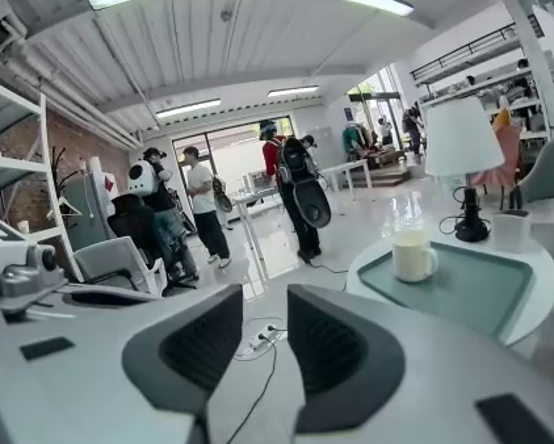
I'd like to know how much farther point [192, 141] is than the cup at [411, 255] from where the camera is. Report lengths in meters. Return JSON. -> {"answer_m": 3.49}
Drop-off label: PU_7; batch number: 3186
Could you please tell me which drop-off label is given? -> PU_7
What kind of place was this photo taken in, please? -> It looks like a bright indoor workspace with a glossy pale floor and a white ceiling.
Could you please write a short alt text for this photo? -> A gripper's view of a bright room with people standing near tables and a mug on a tray.
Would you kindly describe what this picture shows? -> In a wide-angle view from a gripper, a round white table holds a lamp and a tray with a mug, while several people stand among tables, chairs and shelves in the background.
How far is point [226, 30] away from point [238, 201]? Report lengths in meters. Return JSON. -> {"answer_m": 2.16}
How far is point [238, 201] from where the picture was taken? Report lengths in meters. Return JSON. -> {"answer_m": 2.23}
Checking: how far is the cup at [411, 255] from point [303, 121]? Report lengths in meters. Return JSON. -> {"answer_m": 4.54}
